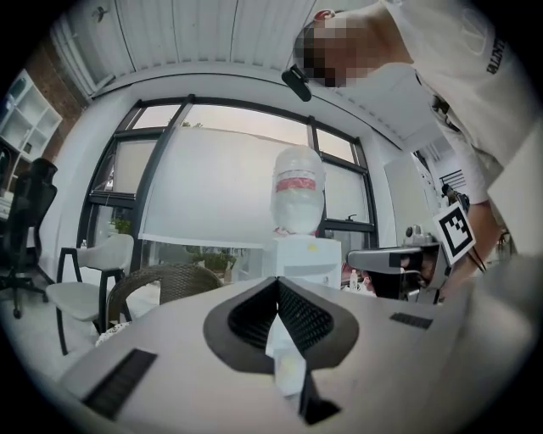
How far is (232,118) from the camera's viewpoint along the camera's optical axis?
4.100 feet

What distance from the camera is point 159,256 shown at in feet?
2.893

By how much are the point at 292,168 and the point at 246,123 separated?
1186 millimetres

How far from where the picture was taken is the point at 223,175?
1.086 metres

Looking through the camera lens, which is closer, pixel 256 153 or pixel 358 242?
pixel 256 153

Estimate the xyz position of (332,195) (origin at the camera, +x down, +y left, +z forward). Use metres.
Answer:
(-0.228, -0.643, 1.360)

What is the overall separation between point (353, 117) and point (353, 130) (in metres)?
0.257

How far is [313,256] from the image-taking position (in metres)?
0.453

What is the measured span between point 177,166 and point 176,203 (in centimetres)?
36.7

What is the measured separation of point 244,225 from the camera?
1.065 metres

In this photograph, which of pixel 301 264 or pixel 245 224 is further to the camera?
pixel 245 224

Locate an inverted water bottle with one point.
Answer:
(297, 191)

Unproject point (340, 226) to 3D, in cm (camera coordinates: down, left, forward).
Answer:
(12.3, -70.5, 128.3)

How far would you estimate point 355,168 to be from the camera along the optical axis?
1.518 meters

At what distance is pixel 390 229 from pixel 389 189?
50.0 centimetres

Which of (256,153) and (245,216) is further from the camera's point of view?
(256,153)

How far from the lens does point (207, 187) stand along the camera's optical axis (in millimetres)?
1027

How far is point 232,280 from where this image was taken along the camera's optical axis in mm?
987
